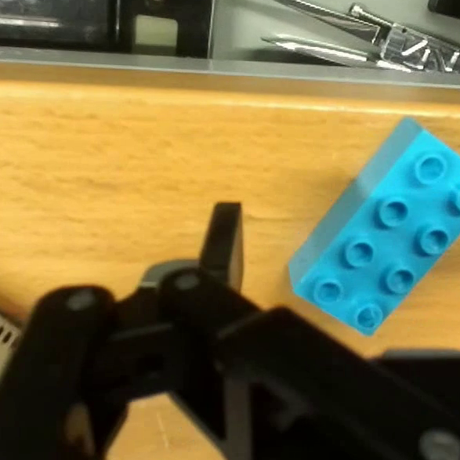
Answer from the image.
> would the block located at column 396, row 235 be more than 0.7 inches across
yes
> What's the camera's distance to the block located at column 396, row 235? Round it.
I'd say 0.19 meters.
